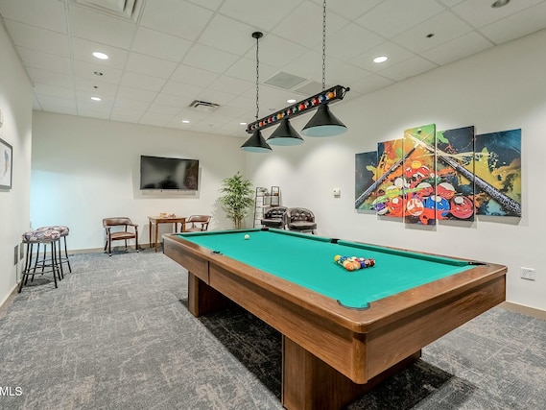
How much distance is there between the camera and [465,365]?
2109mm

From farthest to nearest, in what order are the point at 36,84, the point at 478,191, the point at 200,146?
the point at 200,146, the point at 36,84, the point at 478,191

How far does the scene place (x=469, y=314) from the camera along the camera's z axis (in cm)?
151

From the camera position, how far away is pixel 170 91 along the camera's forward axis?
4.46 m

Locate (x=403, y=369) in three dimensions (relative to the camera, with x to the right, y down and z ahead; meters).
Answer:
(0.93, 1.18, 2.04)

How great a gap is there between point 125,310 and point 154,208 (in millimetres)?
4073

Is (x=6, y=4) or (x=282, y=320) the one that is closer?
(x=282, y=320)

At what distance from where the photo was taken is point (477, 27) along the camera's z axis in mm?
2876

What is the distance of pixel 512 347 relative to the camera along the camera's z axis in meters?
2.39

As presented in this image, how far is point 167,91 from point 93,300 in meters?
3.28

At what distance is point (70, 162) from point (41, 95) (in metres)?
1.50

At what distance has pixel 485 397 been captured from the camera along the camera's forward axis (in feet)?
5.81

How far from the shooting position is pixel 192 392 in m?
1.72

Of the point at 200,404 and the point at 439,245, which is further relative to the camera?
the point at 439,245

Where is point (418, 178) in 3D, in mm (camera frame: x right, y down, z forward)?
(1986, -368, 3886)

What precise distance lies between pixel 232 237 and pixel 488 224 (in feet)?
9.74

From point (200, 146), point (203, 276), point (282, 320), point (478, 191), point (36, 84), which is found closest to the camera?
point (282, 320)

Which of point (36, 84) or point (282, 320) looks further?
point (36, 84)

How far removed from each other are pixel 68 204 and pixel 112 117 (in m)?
2.07

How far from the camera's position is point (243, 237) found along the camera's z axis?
3209 millimetres

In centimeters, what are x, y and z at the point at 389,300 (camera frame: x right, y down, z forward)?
(49, 40, 120)

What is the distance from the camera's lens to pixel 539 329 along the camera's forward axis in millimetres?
2722

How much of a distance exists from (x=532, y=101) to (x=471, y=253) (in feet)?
5.72
